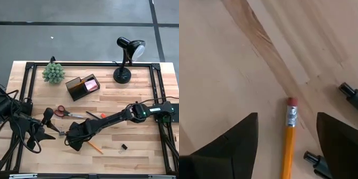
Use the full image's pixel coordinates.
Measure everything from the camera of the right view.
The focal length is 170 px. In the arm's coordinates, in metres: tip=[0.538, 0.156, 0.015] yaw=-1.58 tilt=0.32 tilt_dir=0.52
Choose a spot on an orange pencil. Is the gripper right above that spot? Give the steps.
Orange pencil: pixel (287, 147)
Going straight down, the gripper lands at: (291, 115)
Offset right in the image ≈ -0.002 m
Offset up in the image ≈ -0.023 m
Image right, in the arm's axes = (cos(yaw), sin(yaw)) = (cos(-1.58), sin(-1.58)) = (-0.009, -1.000)
Image up, in the arm's axes = (-sin(yaw), cos(yaw)) = (1.000, -0.009)
Move = offset right · image right + offset up · image up = -0.002 · (-0.009, -1.000) + (-0.023) · (1.000, -0.009) = (-0.023, 0.002) m
Target = tip + move = (0.538, 0.156) + (-0.023, 0.002) = (0.515, 0.158) m
Length of the move = √((-0.023)² + 0.002²) = 0.023 m
Lined up (within 0.02 m)? 0.023 ≥ 0.02, so no
